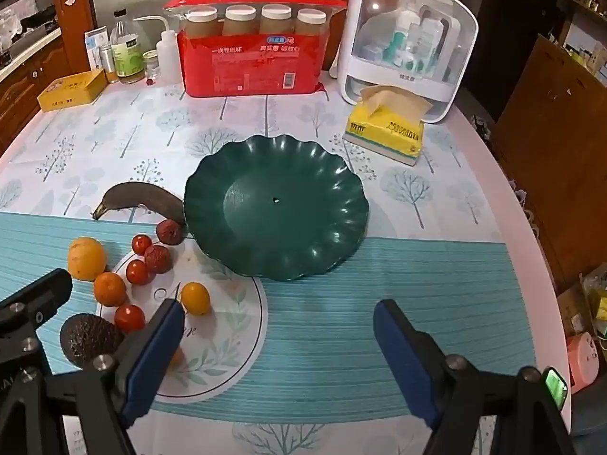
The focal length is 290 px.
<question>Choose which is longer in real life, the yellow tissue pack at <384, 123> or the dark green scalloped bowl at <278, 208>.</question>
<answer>The dark green scalloped bowl</answer>
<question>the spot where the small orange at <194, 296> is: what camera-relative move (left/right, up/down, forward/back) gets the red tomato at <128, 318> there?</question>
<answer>Right 0.072 metres, up 0.024 metres, forward 0.019 metres</answer>
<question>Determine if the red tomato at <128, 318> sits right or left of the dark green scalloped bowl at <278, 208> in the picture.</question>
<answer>Left</answer>
